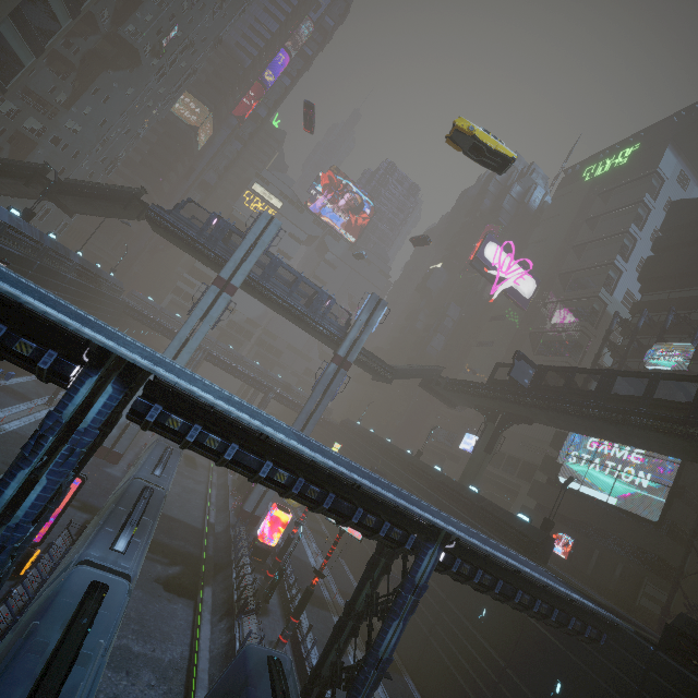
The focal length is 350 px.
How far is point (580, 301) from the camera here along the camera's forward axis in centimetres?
5347

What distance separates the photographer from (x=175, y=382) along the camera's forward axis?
1045cm

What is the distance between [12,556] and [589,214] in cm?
7999

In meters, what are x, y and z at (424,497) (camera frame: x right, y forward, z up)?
(7.62, 35.06, -14.96)

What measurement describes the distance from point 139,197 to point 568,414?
41.7 meters

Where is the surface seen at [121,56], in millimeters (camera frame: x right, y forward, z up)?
(-32354, 49656, 41665)

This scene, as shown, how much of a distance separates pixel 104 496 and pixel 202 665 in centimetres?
1420

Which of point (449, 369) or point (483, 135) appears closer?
point (483, 135)

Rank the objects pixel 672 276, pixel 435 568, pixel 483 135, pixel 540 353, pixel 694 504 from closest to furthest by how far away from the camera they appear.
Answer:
pixel 435 568
pixel 483 135
pixel 694 504
pixel 672 276
pixel 540 353

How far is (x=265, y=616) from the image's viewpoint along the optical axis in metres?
23.1

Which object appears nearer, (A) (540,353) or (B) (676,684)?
(B) (676,684)

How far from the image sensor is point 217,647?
64.6ft

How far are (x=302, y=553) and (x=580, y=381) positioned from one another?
1707 inches

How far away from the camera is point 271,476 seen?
12.1m

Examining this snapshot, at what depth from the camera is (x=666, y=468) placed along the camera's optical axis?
1136 inches

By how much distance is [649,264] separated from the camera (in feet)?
135

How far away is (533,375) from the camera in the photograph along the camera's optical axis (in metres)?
32.8

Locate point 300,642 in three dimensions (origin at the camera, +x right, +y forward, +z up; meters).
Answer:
(-2.97, 21.34, -17.98)

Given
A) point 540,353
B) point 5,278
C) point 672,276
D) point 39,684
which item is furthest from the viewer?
point 540,353

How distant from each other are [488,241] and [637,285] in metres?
23.0

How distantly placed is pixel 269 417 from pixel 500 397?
2725cm

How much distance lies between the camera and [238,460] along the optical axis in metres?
11.8

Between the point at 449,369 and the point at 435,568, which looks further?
the point at 449,369
